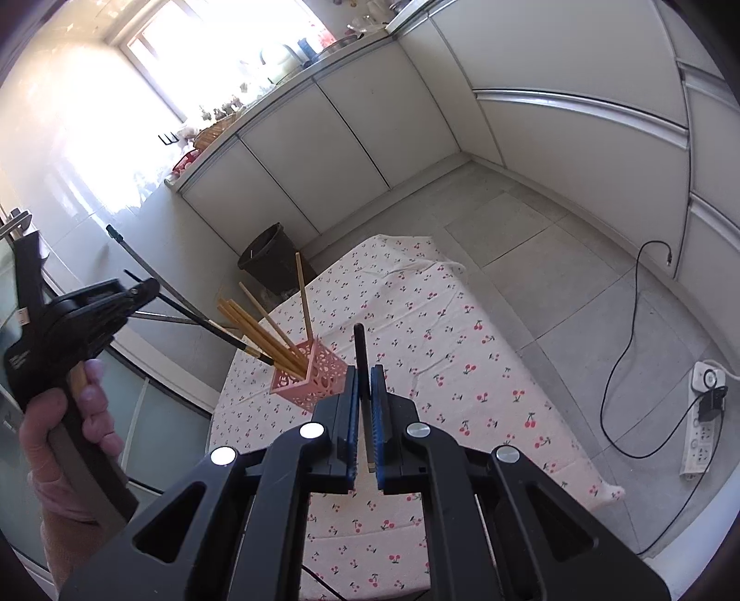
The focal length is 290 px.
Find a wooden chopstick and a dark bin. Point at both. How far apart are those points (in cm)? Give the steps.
Wooden chopstick: pixel (304, 299), depth ≈ 34.5 cm
Dark bin: pixel (268, 257), depth ≈ 106.3 cm
Difference in the image plane ≈ 35.3 cm
Depth difference = 106.3 − 34.5 = 71.8 cm
Straight-line distance = √(difference in the image plane² + depth difference²) = √(35.3² + 71.8²) = 80.0 cm
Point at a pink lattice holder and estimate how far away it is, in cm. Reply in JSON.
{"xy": [327, 370], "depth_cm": 37.2}
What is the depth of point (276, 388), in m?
0.366
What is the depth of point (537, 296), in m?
0.609
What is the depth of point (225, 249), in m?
1.235
